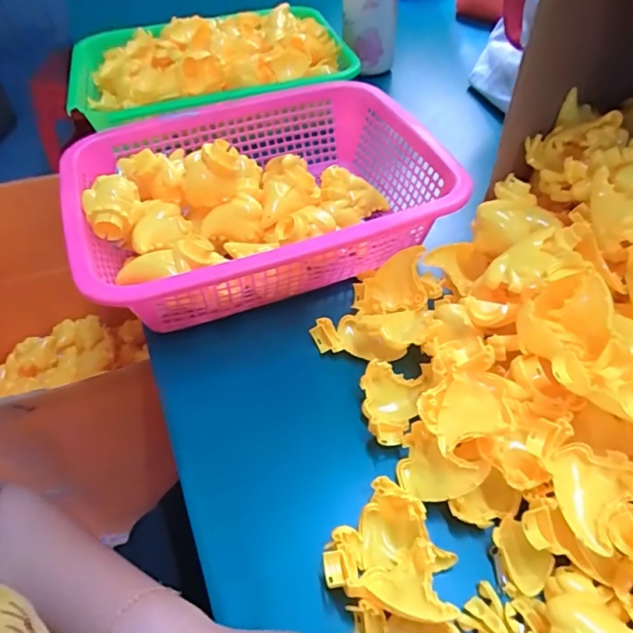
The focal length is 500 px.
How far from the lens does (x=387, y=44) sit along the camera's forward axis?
30.00 inches

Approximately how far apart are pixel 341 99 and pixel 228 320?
0.30 meters

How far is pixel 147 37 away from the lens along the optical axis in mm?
652

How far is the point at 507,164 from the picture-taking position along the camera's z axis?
0.44m

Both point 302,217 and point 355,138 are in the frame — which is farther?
point 355,138

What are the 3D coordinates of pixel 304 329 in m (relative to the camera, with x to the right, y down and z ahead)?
(-0.011, 0.011, 0.445)

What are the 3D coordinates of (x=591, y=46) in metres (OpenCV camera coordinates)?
(0.228, -0.225, 0.416)

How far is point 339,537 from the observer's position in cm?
31.8

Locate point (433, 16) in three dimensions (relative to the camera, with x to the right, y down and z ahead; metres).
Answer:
(0.211, -0.540, 0.900)

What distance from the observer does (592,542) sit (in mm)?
297

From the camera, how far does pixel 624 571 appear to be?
30.7 cm

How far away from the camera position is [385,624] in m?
0.30

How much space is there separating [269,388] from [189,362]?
0.245 ft

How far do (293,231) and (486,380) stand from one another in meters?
0.19

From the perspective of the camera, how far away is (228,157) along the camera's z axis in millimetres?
451

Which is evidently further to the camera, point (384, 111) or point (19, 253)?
point (19, 253)

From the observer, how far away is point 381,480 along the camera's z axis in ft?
1.13

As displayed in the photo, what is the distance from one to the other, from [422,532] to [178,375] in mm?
242

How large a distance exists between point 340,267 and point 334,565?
0.25 meters

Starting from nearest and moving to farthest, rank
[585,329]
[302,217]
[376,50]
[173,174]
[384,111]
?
[585,329]
[302,217]
[173,174]
[384,111]
[376,50]

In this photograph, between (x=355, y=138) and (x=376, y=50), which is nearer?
(x=355, y=138)

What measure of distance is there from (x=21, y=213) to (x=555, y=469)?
0.79 metres

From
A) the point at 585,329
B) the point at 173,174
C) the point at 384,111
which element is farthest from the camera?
the point at 384,111
